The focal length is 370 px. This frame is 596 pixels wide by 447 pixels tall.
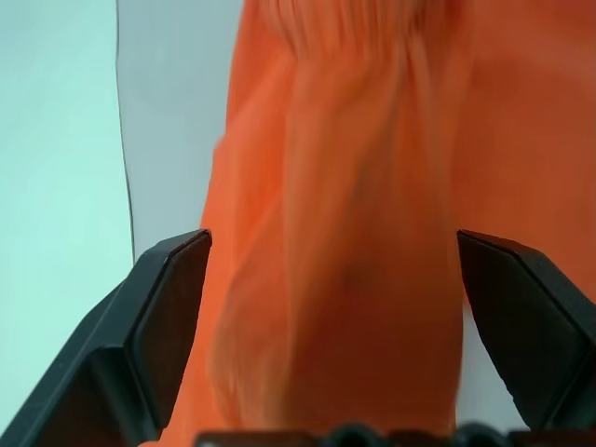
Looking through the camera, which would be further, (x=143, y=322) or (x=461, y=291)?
(x=461, y=291)

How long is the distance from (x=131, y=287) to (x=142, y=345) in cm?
1.2

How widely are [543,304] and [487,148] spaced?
129 millimetres

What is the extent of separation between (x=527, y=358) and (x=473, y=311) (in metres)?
0.018

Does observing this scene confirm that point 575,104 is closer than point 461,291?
No

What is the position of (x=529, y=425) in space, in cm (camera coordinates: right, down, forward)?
(4.6, 4.1, 7.3)

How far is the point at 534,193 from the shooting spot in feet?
0.574

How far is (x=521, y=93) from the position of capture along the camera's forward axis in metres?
0.181

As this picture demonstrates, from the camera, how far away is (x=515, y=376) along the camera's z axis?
0.078 metres

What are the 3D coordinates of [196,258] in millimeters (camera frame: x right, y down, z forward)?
(-24, 9, 89)

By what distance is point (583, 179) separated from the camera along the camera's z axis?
0.171 meters

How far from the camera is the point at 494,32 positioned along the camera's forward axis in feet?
0.588

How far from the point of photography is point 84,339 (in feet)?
0.203

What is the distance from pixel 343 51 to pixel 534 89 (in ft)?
0.445

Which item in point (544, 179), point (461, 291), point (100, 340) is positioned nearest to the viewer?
point (100, 340)

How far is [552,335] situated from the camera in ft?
0.226

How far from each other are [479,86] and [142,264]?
179mm

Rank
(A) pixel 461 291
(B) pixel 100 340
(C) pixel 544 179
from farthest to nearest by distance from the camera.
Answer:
(C) pixel 544 179 > (A) pixel 461 291 > (B) pixel 100 340

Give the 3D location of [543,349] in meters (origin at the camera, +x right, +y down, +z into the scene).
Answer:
(0.048, 0.025, 0.071)

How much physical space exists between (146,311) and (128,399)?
16 millimetres

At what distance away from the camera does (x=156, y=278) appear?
0.072 m

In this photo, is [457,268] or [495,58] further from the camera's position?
[495,58]

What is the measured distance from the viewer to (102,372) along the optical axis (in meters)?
0.061
